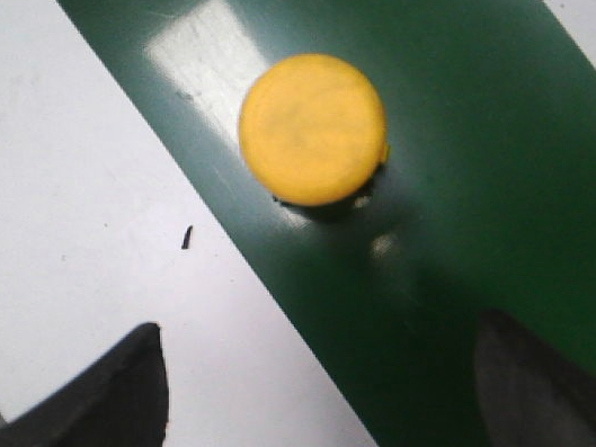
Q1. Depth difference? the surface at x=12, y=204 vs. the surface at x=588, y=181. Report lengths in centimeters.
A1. 9.2 cm.

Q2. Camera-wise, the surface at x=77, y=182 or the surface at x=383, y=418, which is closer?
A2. The surface at x=383, y=418.

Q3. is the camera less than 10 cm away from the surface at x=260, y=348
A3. No.

